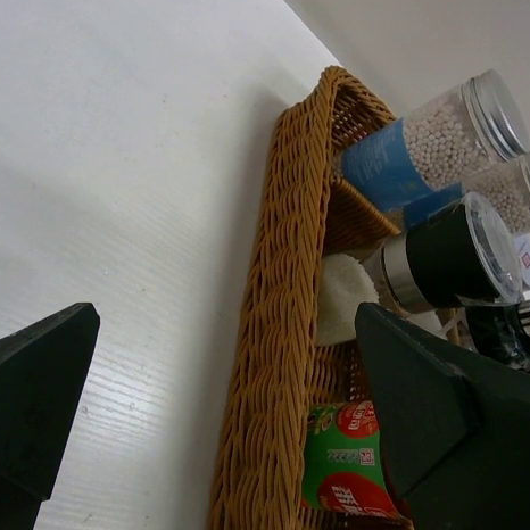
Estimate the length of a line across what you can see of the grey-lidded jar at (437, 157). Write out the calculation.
True size ≈ 5.6 cm
Edge pixels: (414, 110), (451, 185)
Size in the image = √((451 − 414)² + (185 − 110)²) = 84 px
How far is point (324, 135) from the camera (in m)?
0.303
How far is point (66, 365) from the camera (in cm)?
12.5
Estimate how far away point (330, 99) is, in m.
0.326
